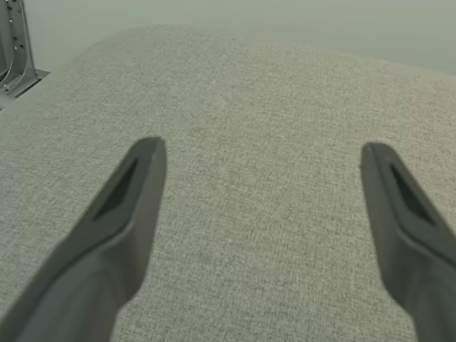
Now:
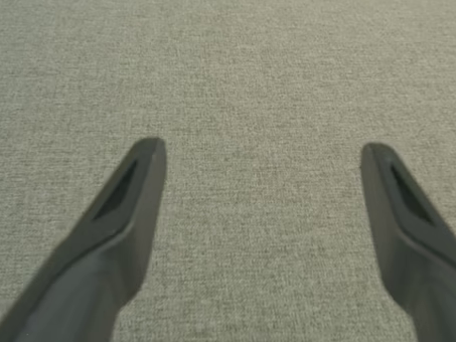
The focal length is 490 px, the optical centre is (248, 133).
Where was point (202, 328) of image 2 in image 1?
hidden
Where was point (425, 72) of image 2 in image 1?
out of view
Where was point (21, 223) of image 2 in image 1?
[320, 182]
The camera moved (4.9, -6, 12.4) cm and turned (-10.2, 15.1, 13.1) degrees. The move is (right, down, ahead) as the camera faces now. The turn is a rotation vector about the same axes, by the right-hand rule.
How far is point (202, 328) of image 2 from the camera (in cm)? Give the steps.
In image 1: hidden, so can't triangulate
Depth ≈ 16.2 cm
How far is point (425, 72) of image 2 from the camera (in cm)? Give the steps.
In image 1: out of view, so can't triangulate
Depth ≈ 27.9 cm
